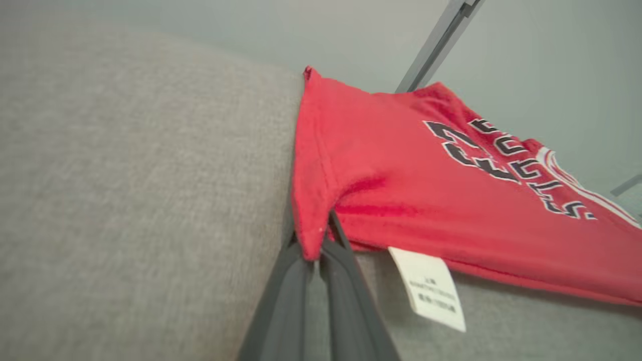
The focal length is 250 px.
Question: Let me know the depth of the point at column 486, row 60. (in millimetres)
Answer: Looks like 420 mm.

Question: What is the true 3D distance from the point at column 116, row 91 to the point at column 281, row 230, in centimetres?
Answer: Around 11.3 cm, point to point.

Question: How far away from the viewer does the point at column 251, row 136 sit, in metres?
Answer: Maybe 0.134 m.

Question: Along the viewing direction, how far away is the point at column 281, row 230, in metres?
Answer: The point at column 281, row 230 sits about 0.104 m away.

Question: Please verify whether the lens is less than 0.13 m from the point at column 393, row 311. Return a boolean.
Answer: true

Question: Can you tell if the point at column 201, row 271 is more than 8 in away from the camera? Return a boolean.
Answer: false

